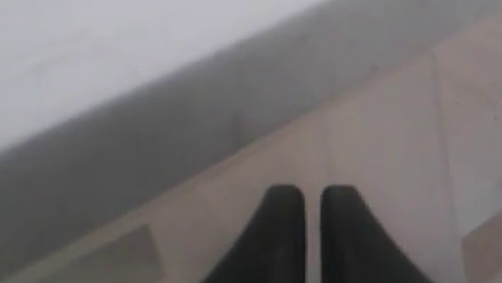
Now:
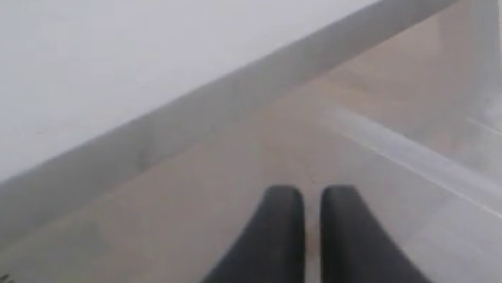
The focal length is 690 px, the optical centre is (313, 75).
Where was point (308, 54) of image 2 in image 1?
out of view
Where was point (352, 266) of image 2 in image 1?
on the gripper
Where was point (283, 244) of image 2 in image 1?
on the gripper
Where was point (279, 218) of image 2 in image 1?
on the gripper
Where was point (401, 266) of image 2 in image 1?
on the gripper
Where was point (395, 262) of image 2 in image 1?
on the gripper
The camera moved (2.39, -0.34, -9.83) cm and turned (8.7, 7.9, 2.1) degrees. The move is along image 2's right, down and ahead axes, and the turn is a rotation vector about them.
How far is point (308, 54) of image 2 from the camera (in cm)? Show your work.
Match in image 1: out of view, so can't triangulate
Depth by eye ≈ 22.1 cm
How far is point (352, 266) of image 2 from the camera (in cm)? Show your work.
Match in image 1: it moves with the camera, so can't triangulate
Depth by eye ≈ 8.6 cm
